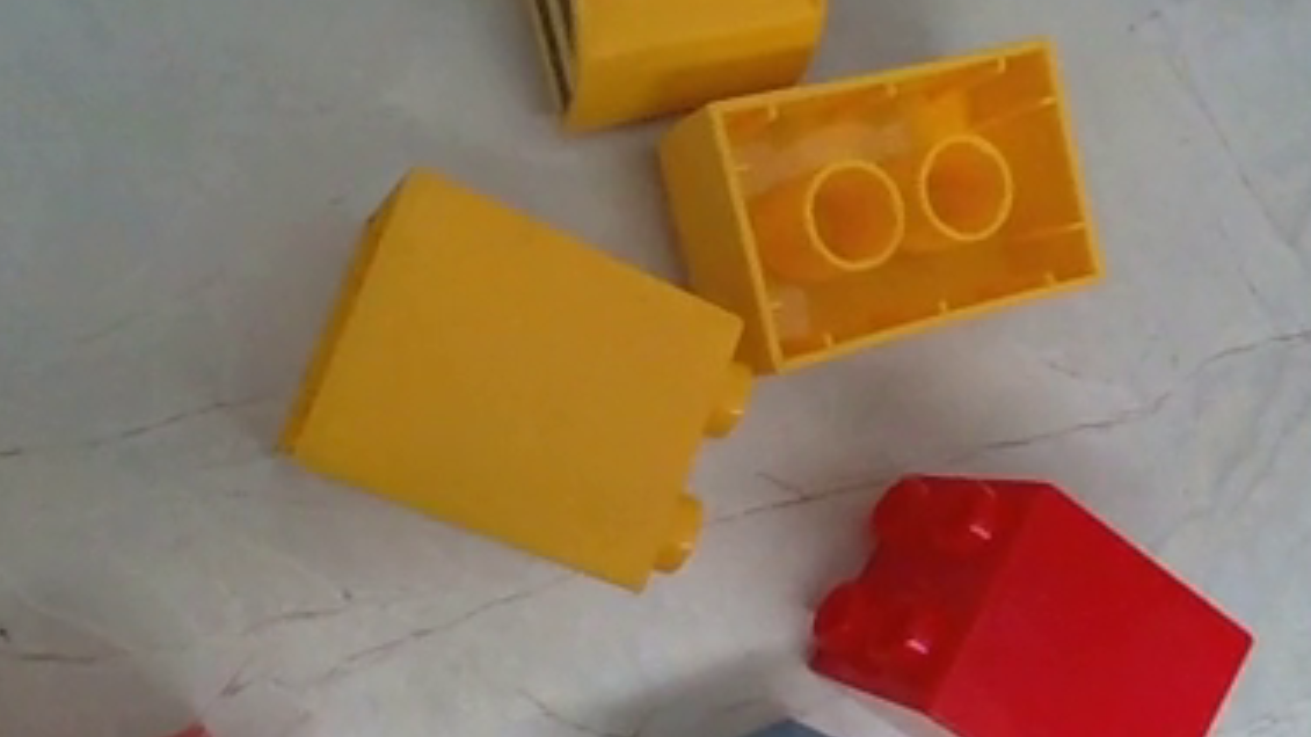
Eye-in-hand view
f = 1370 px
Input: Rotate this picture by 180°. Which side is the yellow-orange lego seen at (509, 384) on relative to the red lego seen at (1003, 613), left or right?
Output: right
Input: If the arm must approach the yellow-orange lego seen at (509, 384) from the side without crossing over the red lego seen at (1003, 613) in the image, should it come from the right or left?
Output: left
